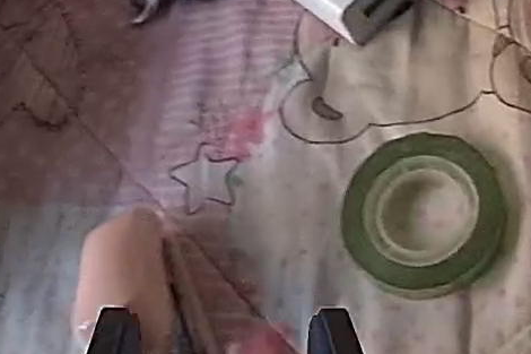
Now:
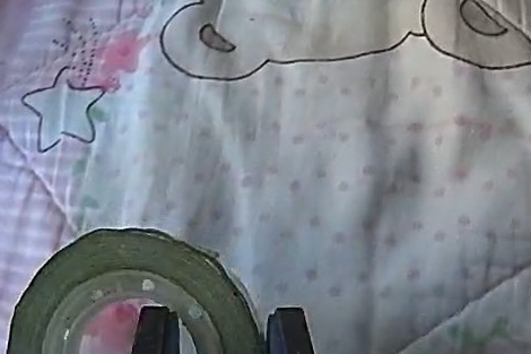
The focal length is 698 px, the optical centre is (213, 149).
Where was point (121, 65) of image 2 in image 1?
[250, 137]
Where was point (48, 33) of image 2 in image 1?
[184, 114]
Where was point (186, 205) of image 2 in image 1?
[316, 249]
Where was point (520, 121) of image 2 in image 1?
out of view
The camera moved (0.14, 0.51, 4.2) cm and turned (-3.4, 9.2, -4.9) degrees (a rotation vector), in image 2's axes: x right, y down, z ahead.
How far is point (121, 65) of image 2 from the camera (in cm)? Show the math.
In image 1: (250, 137)
Lens distortion: small
Corrected for the turn = (250, 137) rotated by (3.4, -9.2, 4.9) degrees = (140, 94)
Parallax in y = 94 − 65 = 29 px
Pixels from centre = 94 − 149 = -55 px
Depth = (focal length × move down − pixels from centre × move ahead) / parallax = (698 × 0.51 − (-55) × 4.2) / 29 = (355.98 − (-231)) / 29 = 586.98 / 29 = 20.2 cm
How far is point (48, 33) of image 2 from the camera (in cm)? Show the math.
In image 1: (184, 114)
Lens distortion: too large to triangulate
Estimated depth ≈ 21.3 cm
